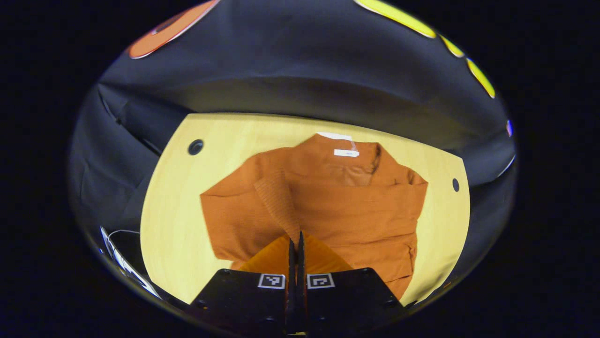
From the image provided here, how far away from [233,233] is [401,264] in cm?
35.1

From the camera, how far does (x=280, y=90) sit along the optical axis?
22.8cm

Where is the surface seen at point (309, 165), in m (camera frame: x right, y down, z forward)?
(0.022, -0.016, 0.296)

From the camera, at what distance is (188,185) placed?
0.298 metres

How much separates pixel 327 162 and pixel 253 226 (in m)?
0.202

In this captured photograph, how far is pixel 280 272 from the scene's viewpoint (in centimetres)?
7.7

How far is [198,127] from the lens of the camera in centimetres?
37.3

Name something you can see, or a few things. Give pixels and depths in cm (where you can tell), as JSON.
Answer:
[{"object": "rust-orange ribbed button-front garment", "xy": [328, 211]}, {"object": "pale wooden tabletop", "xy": [173, 197], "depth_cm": 28.4}]

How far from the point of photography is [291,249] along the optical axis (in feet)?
0.364

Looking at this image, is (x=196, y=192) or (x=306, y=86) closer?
(x=306, y=86)

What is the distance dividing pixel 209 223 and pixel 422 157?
55.4 cm

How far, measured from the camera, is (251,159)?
30.9cm

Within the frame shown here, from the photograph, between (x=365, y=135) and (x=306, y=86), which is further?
(x=365, y=135)

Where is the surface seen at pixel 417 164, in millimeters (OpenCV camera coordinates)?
(309, -26, 300)

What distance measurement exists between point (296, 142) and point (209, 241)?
30.9 centimetres

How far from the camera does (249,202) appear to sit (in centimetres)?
27.4

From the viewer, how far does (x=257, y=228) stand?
0.253m
